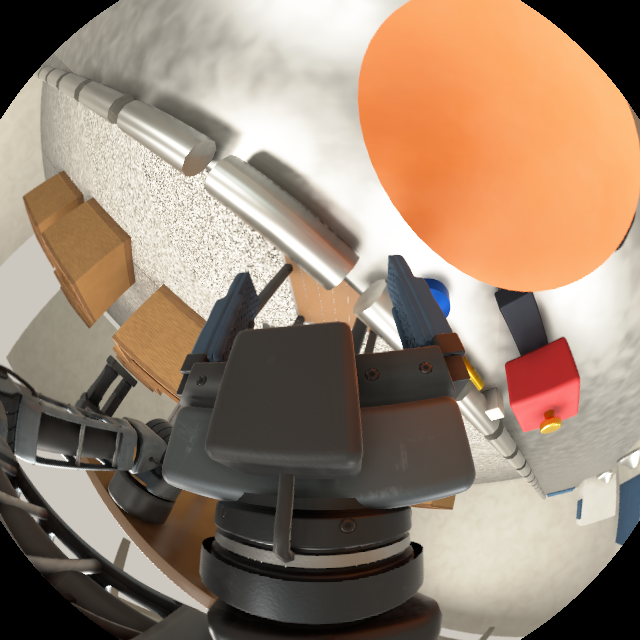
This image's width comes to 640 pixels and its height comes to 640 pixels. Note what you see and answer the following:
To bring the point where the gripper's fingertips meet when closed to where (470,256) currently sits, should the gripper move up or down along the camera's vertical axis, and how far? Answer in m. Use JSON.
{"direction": "up", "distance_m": 0.018}

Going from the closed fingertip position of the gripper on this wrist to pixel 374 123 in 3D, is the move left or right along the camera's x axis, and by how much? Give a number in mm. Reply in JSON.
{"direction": "right", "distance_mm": 34}

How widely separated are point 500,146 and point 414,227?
0.286 feet

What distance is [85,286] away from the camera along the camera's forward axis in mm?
1546

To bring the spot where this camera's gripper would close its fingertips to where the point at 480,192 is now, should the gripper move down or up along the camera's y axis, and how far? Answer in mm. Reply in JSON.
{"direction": "up", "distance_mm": 53}

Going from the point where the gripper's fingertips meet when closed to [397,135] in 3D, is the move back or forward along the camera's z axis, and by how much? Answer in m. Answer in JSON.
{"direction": "back", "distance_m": 0.054}

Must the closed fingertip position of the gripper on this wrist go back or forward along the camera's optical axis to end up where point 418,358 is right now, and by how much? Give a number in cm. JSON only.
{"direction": "back", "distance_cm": 8.6}

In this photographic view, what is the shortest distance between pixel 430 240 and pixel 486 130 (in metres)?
0.091

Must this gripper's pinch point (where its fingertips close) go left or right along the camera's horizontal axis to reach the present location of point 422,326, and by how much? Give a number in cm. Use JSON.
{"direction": "right", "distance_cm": 4.5}

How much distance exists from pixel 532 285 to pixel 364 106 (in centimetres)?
18.0

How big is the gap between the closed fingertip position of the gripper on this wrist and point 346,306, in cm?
121.6

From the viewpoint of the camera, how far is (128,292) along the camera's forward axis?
305.9 cm

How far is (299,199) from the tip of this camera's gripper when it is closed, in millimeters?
187

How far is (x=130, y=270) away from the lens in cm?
232.1

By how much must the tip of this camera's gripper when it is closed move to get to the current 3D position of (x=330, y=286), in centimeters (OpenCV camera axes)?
(1.4, -1.3, 12.9)

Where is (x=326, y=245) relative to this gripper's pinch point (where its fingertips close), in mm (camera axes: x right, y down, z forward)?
(8, -59, 103)

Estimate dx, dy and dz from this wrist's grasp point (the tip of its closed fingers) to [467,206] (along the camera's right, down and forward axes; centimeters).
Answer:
(9.8, -4.6, -4.0)

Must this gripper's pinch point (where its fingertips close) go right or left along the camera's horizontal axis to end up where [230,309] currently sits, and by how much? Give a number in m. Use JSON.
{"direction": "left", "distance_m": 0.050}

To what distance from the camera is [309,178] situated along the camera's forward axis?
0.254 m

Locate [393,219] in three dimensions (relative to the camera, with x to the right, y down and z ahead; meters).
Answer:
(0.092, -0.126, 0.257)
